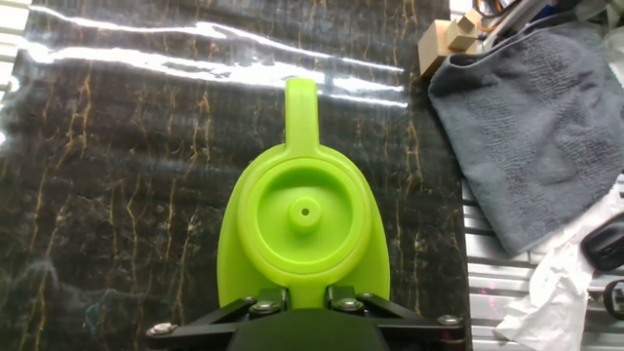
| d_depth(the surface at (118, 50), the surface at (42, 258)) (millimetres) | 105 |
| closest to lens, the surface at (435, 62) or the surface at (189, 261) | surface at (189, 261) |
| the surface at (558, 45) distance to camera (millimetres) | 726 |
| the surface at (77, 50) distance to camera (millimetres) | 584 |
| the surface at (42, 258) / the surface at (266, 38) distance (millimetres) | 410 |
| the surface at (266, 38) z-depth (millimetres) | 657 |
